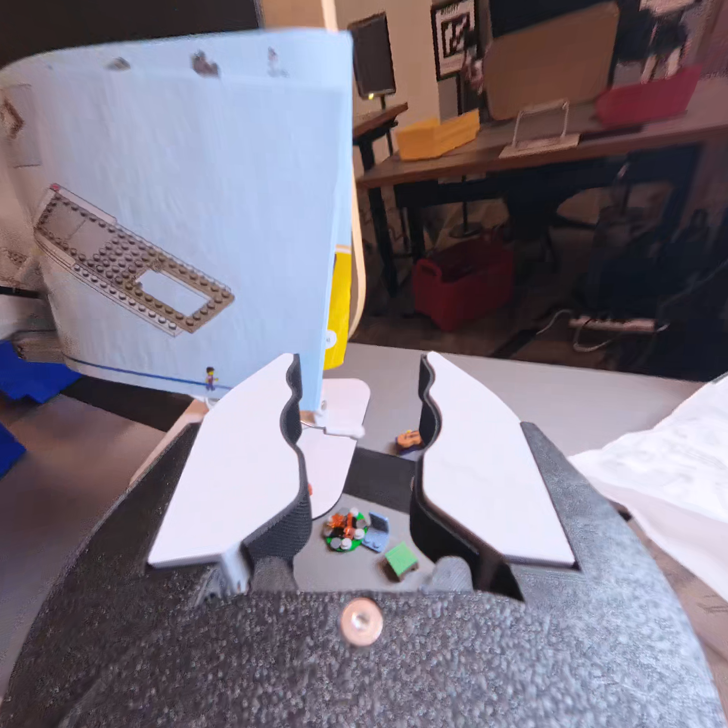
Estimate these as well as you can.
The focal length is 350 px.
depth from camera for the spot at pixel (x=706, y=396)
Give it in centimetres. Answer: 23.6 cm
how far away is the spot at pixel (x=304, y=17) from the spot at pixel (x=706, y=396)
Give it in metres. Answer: 0.313 m
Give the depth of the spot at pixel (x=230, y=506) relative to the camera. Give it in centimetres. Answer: 6.9 cm
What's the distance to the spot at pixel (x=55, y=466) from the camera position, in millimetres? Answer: 393 mm
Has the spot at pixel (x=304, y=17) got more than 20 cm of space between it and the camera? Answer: no
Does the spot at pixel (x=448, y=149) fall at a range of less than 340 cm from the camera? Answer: yes
